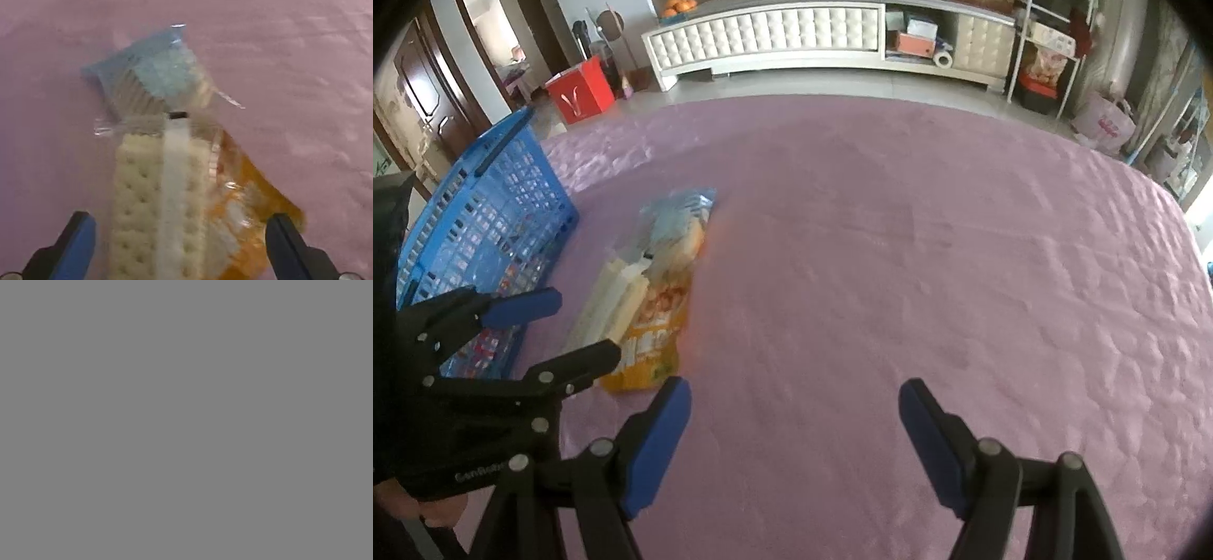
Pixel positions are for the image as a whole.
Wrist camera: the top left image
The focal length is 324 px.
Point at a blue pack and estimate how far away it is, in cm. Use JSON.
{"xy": [155, 81], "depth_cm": 17.6}
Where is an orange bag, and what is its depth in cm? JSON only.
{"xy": [242, 242], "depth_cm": 14.8}
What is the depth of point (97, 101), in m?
0.192
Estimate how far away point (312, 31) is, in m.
0.227
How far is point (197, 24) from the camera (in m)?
0.225
